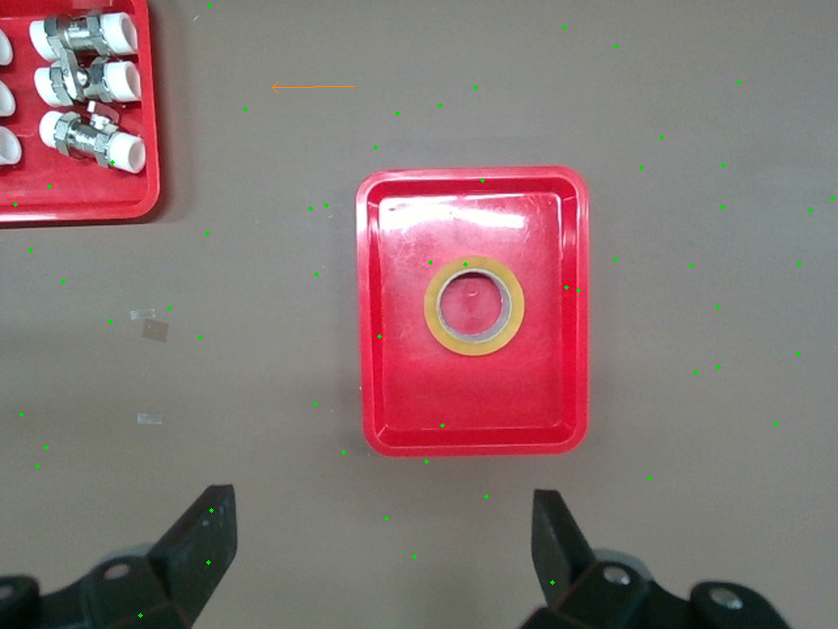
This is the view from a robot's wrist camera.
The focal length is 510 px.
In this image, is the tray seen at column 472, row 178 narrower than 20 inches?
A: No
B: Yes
B
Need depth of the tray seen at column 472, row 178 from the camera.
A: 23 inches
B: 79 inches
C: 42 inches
A
